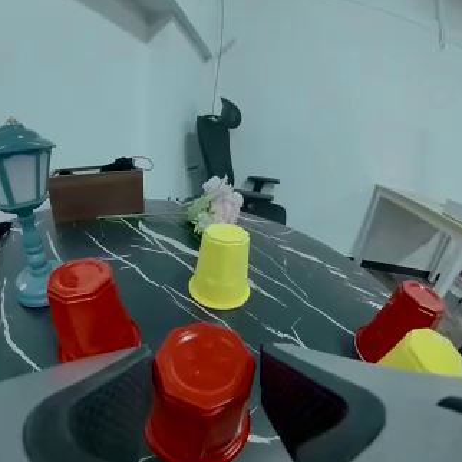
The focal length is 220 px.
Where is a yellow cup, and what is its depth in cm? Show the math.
Position in the image: (220, 286)
Edges: (197, 266), (247, 266)
Span in the image = 247 - 197 = 50 px
Physical span ~ 5.4 cm
Distance = focal length * physical span / span in the image = 220 * 5.4 / 50 = 23.8 cm
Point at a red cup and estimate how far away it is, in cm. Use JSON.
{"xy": [197, 429], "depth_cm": 7.6}
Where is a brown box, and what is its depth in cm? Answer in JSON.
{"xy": [86, 194], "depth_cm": 40.9}
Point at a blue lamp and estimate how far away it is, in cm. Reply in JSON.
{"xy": [13, 161], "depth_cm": 14.4}
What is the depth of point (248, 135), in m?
1.483
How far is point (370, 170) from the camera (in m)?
1.368
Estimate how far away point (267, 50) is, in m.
1.187
